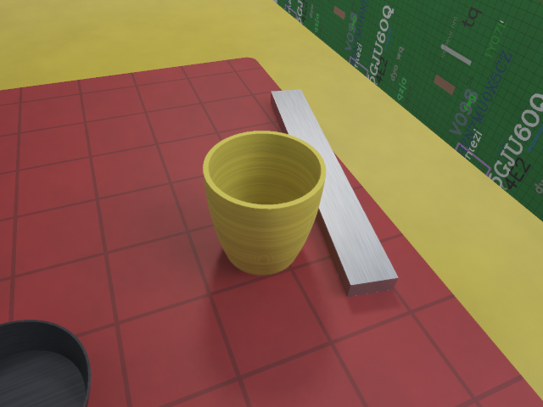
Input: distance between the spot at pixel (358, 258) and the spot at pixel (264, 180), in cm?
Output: 8 cm
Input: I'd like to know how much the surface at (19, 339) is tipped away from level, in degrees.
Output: 73 degrees
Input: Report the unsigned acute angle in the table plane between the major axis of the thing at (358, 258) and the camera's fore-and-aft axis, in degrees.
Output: 14 degrees
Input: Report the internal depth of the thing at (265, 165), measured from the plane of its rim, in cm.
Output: 7 cm
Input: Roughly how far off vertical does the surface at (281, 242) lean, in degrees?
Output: 7 degrees
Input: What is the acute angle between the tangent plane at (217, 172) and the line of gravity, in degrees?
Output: 3 degrees
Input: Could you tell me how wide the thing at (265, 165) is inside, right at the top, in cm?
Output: 7 cm
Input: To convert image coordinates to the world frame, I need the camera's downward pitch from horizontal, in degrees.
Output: 44 degrees
